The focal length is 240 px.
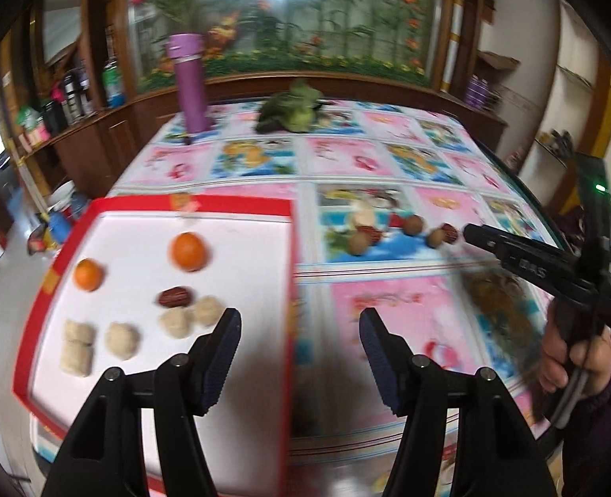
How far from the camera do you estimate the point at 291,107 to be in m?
0.364

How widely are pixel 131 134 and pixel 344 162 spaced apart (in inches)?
53.34

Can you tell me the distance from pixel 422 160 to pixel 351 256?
28.0cm

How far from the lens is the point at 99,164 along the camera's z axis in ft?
3.210

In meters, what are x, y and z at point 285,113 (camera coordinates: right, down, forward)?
(-0.034, -0.238, 0.380)

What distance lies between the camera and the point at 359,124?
465mm

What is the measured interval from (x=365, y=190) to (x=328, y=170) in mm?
63

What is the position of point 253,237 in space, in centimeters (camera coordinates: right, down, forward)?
(-5.2, -1.1, 23.6)

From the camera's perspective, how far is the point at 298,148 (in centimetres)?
37.3

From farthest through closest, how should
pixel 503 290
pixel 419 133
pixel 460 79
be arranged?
1. pixel 460 79
2. pixel 419 133
3. pixel 503 290

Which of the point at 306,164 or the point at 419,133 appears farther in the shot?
the point at 419,133

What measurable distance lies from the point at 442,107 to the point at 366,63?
52.6 centimetres

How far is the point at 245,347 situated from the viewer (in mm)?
164

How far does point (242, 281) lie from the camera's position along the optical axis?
7.96 inches

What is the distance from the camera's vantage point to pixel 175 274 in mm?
197

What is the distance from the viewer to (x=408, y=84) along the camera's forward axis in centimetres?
108.6

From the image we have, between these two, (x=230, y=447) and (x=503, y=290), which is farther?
(x=503, y=290)

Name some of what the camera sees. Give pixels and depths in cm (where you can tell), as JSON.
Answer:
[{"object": "red date", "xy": [175, 297], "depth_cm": 16.8}, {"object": "green leafy vegetable", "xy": [294, 110], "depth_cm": 37.4}, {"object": "purple bottle", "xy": [191, 82], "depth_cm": 34.6}, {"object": "red-rimmed white tray", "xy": [287, 268]}]
